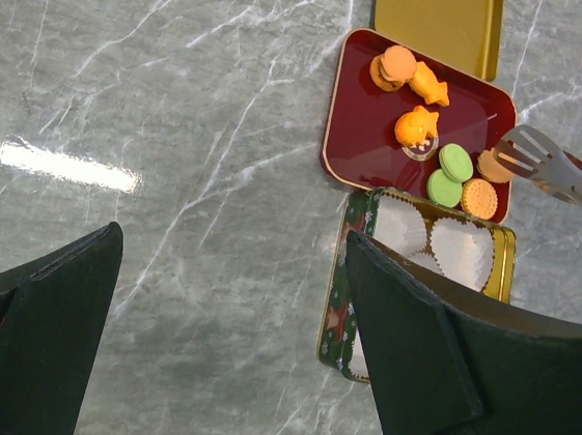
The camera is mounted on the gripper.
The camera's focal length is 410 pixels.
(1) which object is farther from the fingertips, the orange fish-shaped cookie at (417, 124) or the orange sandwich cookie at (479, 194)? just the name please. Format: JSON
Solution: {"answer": "orange sandwich cookie"}
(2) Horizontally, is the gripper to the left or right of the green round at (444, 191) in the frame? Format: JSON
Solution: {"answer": "left"}
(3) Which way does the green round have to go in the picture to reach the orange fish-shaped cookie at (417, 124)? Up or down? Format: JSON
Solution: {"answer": "up"}
